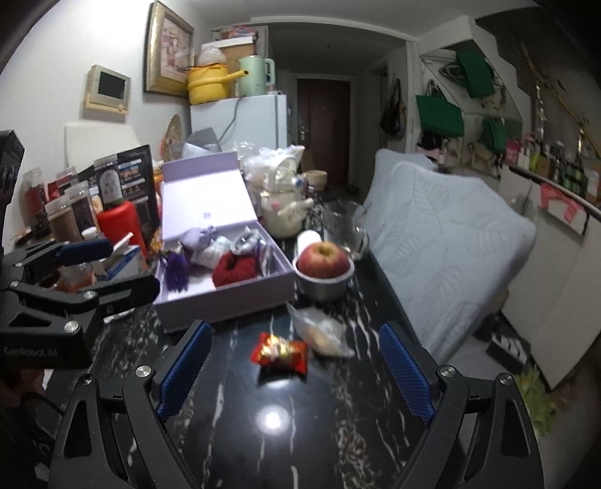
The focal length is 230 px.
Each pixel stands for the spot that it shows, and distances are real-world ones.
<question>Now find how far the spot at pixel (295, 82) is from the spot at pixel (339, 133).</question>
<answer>118.0 centimetres</answer>
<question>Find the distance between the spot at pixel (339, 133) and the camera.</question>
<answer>349.9 centimetres</answer>
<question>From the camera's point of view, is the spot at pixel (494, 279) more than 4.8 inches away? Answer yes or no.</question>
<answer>Yes</answer>
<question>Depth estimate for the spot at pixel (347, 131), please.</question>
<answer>348.0 centimetres</answer>
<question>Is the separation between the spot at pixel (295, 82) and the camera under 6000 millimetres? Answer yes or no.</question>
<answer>Yes</answer>
